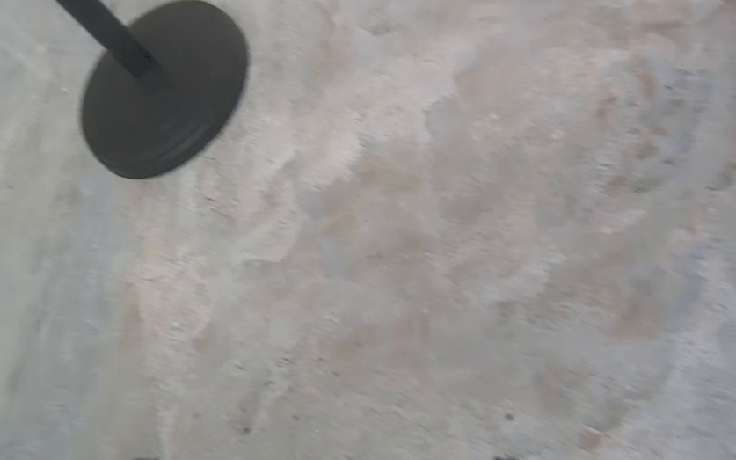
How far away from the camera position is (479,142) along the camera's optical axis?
0.883 feet

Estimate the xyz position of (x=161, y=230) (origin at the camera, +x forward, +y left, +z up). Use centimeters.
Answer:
(31.0, 11.1, 0.0)

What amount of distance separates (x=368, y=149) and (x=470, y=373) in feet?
0.349

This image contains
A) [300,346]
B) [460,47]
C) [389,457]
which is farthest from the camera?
[460,47]

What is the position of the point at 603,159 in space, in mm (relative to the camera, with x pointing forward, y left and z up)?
(249, -96, 28)

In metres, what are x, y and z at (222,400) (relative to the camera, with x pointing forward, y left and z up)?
(0.265, 0.065, -0.068)

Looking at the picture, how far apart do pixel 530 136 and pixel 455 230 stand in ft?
0.169

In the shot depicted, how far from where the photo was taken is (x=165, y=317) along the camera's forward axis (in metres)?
0.290

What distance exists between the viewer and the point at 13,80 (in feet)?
1.316

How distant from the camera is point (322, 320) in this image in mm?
263

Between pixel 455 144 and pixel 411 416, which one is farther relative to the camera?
pixel 455 144

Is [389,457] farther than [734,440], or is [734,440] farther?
[389,457]

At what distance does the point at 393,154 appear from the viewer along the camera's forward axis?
0.281m

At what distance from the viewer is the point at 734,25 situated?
25.1cm

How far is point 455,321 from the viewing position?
246 mm

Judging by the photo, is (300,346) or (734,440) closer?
(734,440)

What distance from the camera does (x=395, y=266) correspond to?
0.261m

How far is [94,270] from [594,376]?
24.7cm

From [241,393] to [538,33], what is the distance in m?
0.205

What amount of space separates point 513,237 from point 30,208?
28.4cm

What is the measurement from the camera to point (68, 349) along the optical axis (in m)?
0.301

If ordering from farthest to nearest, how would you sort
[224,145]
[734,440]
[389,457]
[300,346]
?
1. [224,145]
2. [300,346]
3. [389,457]
4. [734,440]

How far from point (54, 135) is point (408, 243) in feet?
0.824
